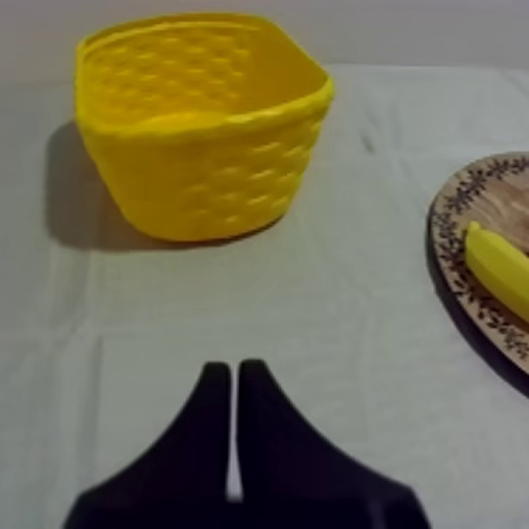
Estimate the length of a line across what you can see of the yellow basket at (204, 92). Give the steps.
Actual span ~ 16.9 cm
Edge pixels: (79, 127), (320, 127)
Apparent span = 320 - 79 = 241 px
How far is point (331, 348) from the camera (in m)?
0.349
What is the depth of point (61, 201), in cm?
47.1
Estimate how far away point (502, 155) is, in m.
0.489
